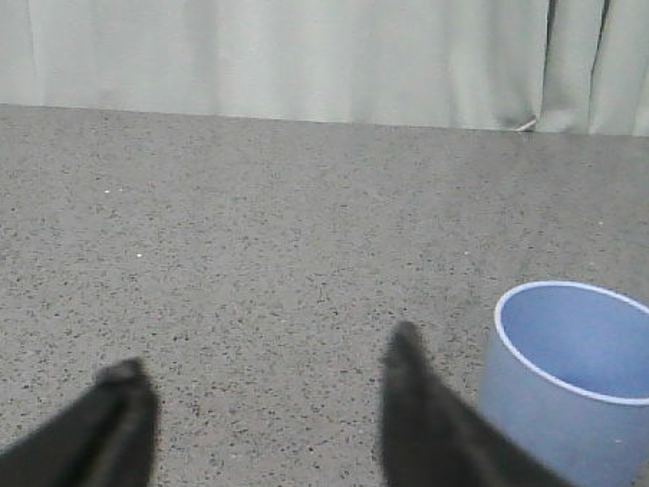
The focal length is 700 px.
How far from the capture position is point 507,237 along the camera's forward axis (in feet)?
1.90

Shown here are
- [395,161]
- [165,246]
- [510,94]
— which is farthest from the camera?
[510,94]

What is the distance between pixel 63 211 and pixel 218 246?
13.2 centimetres

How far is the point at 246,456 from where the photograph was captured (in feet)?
1.18

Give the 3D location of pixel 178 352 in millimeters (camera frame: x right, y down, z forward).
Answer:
(-88, 66, 422)

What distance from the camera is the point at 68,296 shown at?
0.46 meters

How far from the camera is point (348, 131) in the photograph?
29.11 inches

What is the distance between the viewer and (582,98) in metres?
0.77

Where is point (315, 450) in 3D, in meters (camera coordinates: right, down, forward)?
(-0.005, 0.108, 0.367)

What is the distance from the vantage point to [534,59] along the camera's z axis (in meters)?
0.73

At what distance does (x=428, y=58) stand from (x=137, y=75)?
0.30 meters

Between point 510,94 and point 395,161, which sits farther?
point 510,94

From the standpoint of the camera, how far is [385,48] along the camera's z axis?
722 mm

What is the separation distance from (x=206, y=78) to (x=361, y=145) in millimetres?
175

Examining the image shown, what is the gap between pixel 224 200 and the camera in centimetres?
59.0

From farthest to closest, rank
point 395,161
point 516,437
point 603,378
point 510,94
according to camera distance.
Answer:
point 510,94
point 395,161
point 603,378
point 516,437

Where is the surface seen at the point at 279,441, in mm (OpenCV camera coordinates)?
(-24, 105, 371)

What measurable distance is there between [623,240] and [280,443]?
0.36 m

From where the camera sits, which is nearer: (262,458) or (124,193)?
(262,458)

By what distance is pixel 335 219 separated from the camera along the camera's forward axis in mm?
579

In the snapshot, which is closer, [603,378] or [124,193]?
[603,378]

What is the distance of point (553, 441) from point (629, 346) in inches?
2.77

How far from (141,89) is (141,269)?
297 mm
